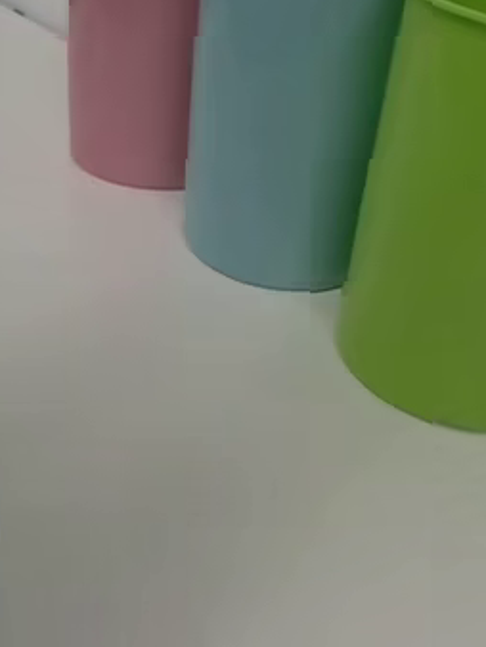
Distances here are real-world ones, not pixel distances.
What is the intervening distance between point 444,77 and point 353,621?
24.7 centimetres

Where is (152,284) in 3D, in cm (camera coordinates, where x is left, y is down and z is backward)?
(6.1, -2.7, -51.3)

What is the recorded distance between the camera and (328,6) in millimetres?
411

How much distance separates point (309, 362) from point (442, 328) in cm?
9.4

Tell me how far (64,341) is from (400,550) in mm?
225

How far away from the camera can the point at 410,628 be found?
32.3cm

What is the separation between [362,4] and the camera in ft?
1.348

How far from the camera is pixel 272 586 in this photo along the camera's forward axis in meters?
0.332

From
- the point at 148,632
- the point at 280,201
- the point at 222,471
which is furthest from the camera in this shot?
the point at 280,201

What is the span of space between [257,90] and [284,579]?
0.279 metres

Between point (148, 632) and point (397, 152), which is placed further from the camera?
point (397, 152)

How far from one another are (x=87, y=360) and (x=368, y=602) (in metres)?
0.207

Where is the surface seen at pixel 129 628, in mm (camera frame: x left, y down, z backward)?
(45, 122, -308)

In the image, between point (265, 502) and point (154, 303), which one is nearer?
point (265, 502)

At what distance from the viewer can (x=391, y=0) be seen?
413 mm

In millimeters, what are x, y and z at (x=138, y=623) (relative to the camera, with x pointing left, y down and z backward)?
(42, 121, -310)

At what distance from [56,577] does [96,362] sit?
144 mm

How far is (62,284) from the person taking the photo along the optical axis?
50.0cm

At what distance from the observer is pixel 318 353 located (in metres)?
0.473

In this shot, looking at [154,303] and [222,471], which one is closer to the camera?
[222,471]

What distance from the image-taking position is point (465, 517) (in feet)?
1.236

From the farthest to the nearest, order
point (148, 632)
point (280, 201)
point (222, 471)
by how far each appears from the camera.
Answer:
point (280, 201) → point (222, 471) → point (148, 632)

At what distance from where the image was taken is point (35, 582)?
32.0cm
